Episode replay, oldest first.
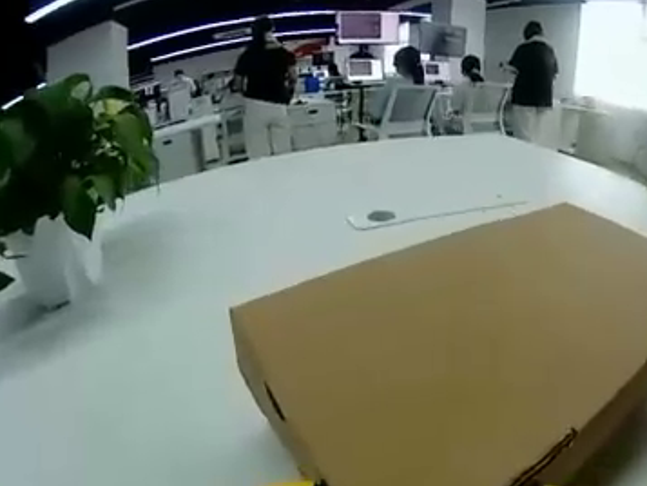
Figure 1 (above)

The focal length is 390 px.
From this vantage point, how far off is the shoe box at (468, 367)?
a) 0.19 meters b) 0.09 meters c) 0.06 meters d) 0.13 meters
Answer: d
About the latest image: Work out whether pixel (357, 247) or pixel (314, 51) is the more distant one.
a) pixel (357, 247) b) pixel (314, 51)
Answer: b
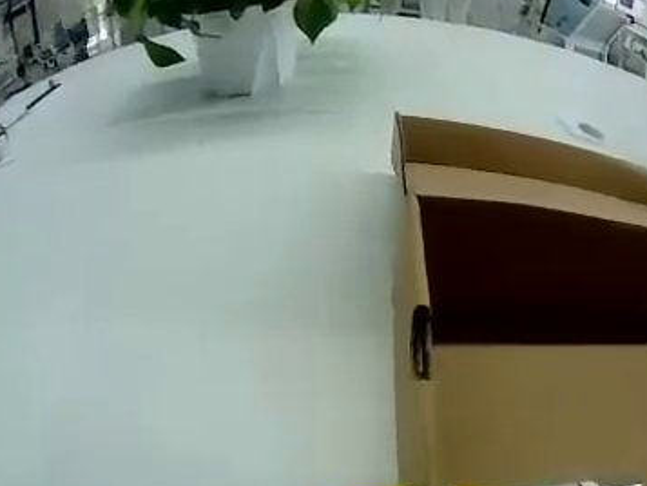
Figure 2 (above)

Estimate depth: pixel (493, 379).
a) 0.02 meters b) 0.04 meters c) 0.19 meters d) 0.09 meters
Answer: c
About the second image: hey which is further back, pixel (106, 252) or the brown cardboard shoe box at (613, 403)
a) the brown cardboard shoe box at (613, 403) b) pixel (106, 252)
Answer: b
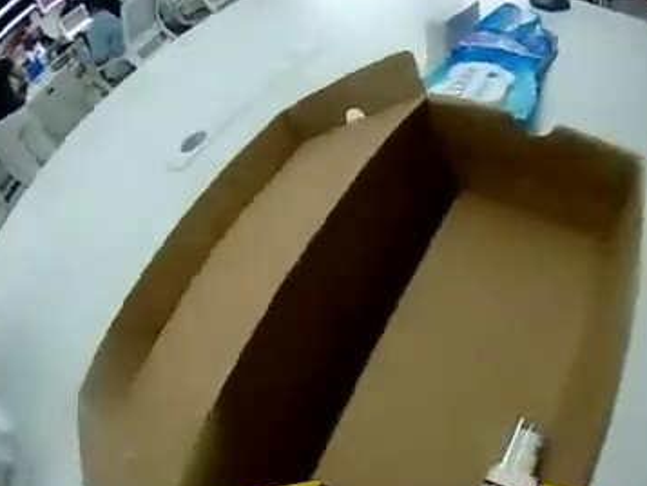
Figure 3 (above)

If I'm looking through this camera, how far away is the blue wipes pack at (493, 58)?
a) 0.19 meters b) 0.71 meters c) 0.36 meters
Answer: c
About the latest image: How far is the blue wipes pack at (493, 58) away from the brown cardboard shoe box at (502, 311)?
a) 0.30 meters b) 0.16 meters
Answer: a
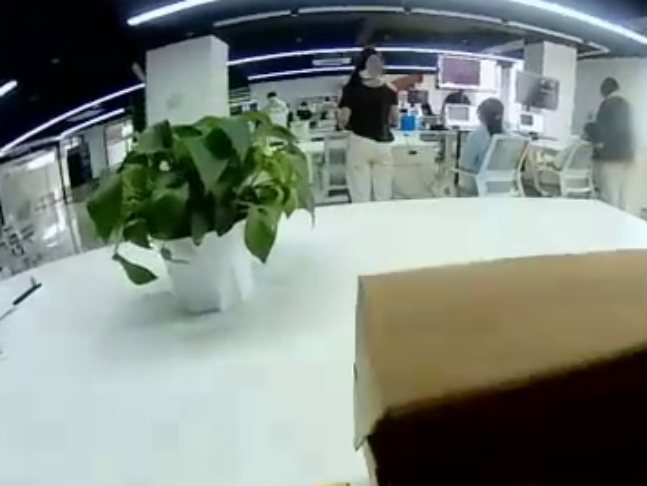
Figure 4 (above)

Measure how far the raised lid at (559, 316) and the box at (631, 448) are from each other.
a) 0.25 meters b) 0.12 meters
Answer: a
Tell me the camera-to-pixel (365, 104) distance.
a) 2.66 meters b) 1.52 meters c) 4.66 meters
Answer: a
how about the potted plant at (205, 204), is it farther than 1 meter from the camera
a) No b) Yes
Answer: a
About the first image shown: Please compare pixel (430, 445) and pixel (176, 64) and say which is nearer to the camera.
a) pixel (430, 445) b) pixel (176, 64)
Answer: a
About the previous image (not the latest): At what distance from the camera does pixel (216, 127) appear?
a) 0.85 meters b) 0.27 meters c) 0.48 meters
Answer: c
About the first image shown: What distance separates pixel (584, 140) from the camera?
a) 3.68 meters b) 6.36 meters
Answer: a
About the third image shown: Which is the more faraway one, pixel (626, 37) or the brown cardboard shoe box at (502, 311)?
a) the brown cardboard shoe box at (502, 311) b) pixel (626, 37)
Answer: b
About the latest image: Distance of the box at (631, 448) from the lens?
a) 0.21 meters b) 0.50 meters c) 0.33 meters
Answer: a
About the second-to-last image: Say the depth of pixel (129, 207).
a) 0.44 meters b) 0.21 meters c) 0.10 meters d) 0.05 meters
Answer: a
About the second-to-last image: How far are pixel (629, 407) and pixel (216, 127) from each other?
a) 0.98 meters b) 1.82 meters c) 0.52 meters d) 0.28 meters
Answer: c
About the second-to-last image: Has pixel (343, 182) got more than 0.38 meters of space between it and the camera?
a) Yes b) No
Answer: b
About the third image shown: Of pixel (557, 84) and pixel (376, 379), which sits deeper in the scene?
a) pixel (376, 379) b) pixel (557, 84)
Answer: b
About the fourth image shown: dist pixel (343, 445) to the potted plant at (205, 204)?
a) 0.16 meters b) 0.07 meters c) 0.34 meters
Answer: c
